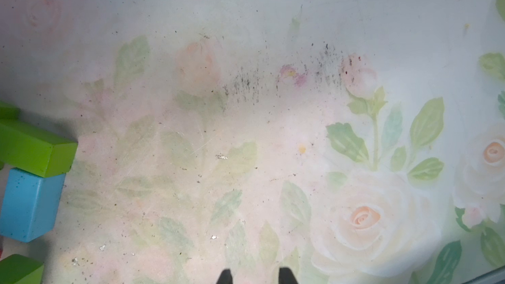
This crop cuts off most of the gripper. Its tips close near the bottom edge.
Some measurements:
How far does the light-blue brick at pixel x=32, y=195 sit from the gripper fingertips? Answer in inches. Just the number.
8.8
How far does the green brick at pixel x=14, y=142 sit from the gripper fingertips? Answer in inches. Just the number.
9.3
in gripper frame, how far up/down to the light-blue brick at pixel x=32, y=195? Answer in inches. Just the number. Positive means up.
-1.6
